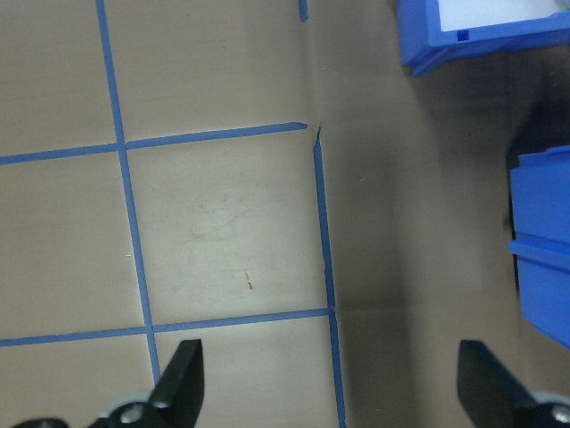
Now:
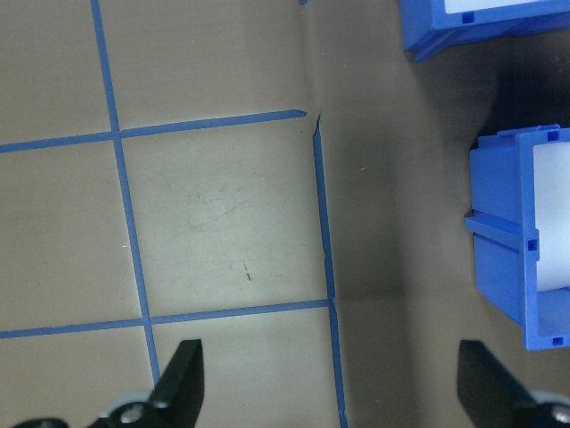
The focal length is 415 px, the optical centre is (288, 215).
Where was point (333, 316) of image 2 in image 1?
[334, 324]
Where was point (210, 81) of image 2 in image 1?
[213, 94]
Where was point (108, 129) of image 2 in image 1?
[114, 141]
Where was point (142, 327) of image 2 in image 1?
[144, 336]
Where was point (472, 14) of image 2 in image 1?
[467, 32]
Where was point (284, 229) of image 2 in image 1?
[285, 238]
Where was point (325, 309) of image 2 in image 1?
[326, 317]
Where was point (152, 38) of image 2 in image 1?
[158, 52]
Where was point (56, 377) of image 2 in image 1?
[58, 385]
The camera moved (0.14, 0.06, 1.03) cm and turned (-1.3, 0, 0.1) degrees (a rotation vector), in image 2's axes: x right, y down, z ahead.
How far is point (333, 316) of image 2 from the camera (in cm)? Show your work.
In image 1: (334, 324)
Lens distortion: small
With the camera's turn undone = (334, 324) rotated by (1.3, 0, -0.1) degrees = (334, 314)
Parallax in y = 314 - 316 = -2 px, too small to triangulate
Estimated depth ≈ 53.3 cm
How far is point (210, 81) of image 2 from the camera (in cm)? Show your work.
In image 1: (213, 94)
Lens distortion: small
With the camera's turn undone = (213, 94) rotated by (1.3, 0, -0.1) degrees = (212, 84)
Parallax in y = 84 - 81 = 3 px, too small to triangulate
Estimated depth ≈ 49.2 cm
